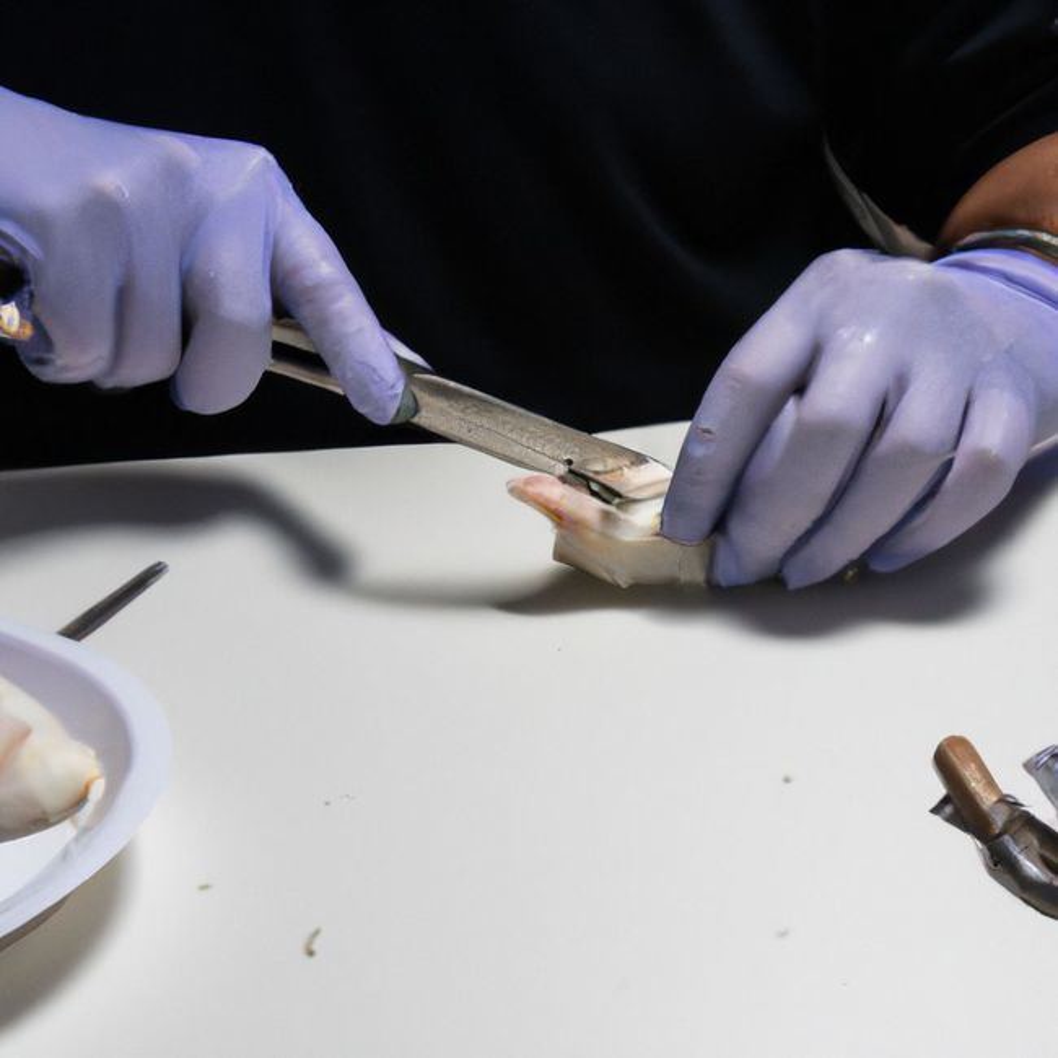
Input: Depth-wise, which is further back, the piece of pale tissue at pixel <612, 536> or the spot at pixel <487, 201>?
Output: the spot at pixel <487, 201>
Input: Along the viewing direction, how far away is the thin metal probe at pixel <113, 603>?
Output: 636 millimeters
Input: The metal tweezers at pixel <490, 424> to the thin metal probe at pixel <113, 603>, how far?
Output: 125 millimeters
Input: Check whether the distance from the camera to the spot at pixel <1019, 344> is below 300 millimeters.
Output: no
Input: Need depth of the metal tweezers at pixel <490, 424> from the camera.
Output: 636 millimeters
Input: Taking 400 millimeters as the threshold, is the spot at pixel <900, 549> beyond it from the camera?
Output: yes
